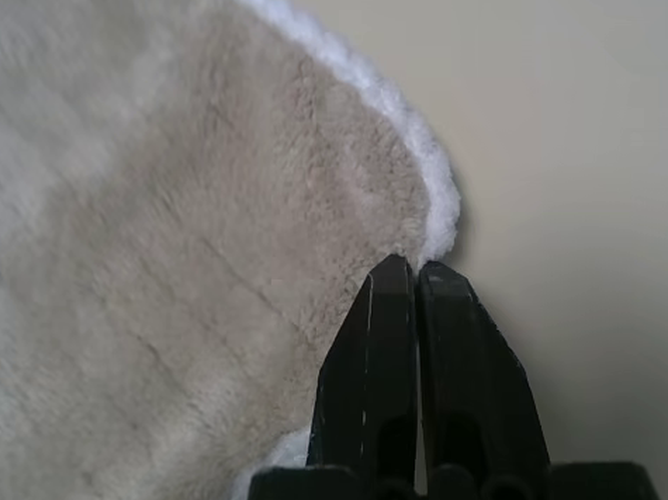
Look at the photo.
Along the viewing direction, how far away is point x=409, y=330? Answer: 98 millimetres
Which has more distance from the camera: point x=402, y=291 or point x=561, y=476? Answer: point x=402, y=291
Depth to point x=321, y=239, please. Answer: 136 millimetres
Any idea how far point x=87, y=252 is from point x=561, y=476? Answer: 118 millimetres
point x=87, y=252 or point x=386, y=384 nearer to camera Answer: point x=386, y=384
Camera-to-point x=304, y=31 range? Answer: 143 millimetres
